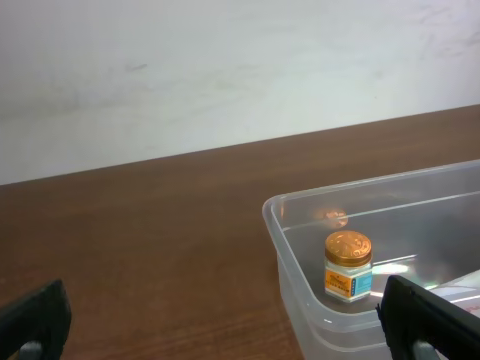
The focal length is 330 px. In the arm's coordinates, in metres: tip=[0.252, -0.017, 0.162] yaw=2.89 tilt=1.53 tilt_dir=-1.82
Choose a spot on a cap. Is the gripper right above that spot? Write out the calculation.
Cap: pixel (348, 244)
Going straight down, the gripper lands: below the image
Gap right in the image ~ 0.094 m
Gap up in the image ~ 0.154 m
Image right, in the arm's axes = (cos(yaw), sin(yaw)) = (cos(2.89), sin(2.89)) = (-0.969, 0.249)
Image up, in the arm's axes = (-sin(yaw), cos(yaw)) = (-0.249, -0.969)
Move = gap right * image right + gap up * image up = 0.094 * (-0.969, 0.249) + 0.154 * (-0.249, -0.969) = (-0.129, -0.126) m
Goal = tip + move = (0.252, -0.017) + (-0.129, -0.126) = (0.123, -0.143) m
Length of the move = sqrt((-0.129)**2 + (-0.126)**2) = 0.180 m
Lined up (within 0.02 m)? 0.180 >= 0.02, so no
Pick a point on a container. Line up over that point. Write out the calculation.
Container: pixel (443, 215)
Going straight down, the gripper lands: below the image
Gap right in the image ~ 0.200 m
Gap up in the image ~ 0.194 m
Image right, in the arm's axes = (cos(yaw), sin(yaw)) = (cos(2.89), sin(2.89)) = (-0.969, 0.249)
Image up, in the arm's axes = (-sin(yaw), cos(yaw)) = (-0.249, -0.969)
Move = gap right * image right + gap up * image up = 0.200 * (-0.969, 0.249) + 0.194 * (-0.249, -0.969) = (-0.242, -0.138) m
Goal = tip + move = (0.252, -0.017) + (-0.242, -0.138) = (0.010, -0.155) m
Length of the move = sqrt((-0.242)**2 + (-0.138)**2) = 0.279 m
Lined up already (within 0.02 m)? 0.279 >= 0.02, so no
